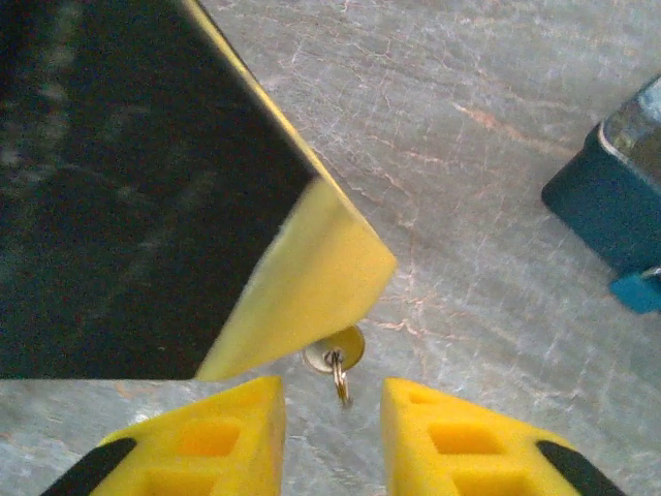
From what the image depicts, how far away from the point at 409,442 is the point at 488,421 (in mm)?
16

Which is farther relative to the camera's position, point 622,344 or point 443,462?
point 622,344

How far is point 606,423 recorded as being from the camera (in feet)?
0.75

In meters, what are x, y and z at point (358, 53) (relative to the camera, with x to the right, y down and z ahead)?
(0.019, -0.153, 0.321)

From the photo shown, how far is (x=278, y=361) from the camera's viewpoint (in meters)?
0.25

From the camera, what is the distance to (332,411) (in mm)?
237

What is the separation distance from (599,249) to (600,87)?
0.437 ft

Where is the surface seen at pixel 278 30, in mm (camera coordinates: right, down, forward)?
(-47, -177, 332)

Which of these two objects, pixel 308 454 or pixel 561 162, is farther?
pixel 561 162

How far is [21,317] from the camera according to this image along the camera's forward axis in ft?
0.15

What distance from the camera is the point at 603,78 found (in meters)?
0.30

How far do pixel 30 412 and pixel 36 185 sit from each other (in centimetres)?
27.9

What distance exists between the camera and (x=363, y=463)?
22.8 centimetres

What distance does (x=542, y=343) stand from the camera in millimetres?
244

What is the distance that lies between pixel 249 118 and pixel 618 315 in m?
0.28

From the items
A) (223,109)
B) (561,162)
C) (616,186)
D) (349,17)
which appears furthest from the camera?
(349,17)

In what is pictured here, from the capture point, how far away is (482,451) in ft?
0.23

